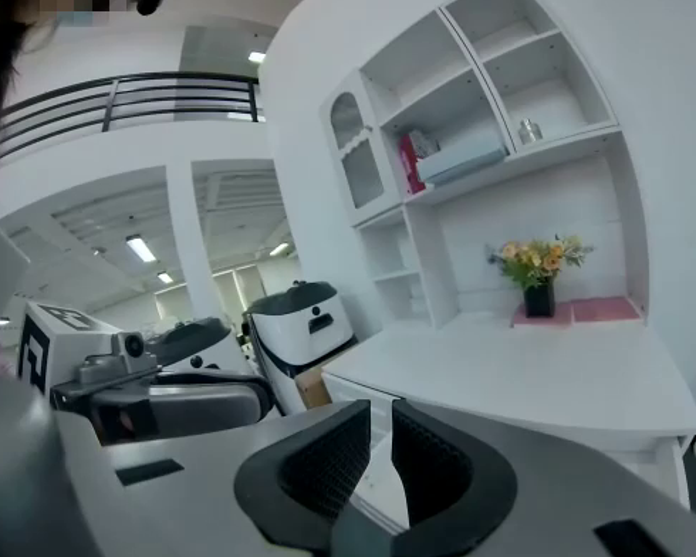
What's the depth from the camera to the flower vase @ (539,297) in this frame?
49.9 cm
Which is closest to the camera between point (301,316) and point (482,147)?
point (482,147)
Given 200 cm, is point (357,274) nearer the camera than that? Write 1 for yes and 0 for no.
1
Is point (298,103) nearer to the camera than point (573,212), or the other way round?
point (573,212)
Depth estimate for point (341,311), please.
131.2 cm
